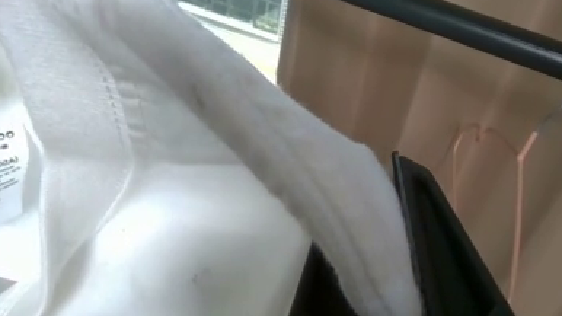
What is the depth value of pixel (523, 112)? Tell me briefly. That's 54.9 cm.
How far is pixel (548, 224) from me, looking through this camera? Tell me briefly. 59.2 cm, roughly.
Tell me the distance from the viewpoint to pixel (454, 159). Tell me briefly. 61.9 cm from the camera.
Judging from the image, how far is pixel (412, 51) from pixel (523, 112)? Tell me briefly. My estimate is 15.7 cm.
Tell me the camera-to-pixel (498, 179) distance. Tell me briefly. That's 60.2 cm.
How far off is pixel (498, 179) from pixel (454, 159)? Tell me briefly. ~6.5 cm
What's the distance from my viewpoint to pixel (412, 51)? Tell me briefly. It's about 58.6 cm away.
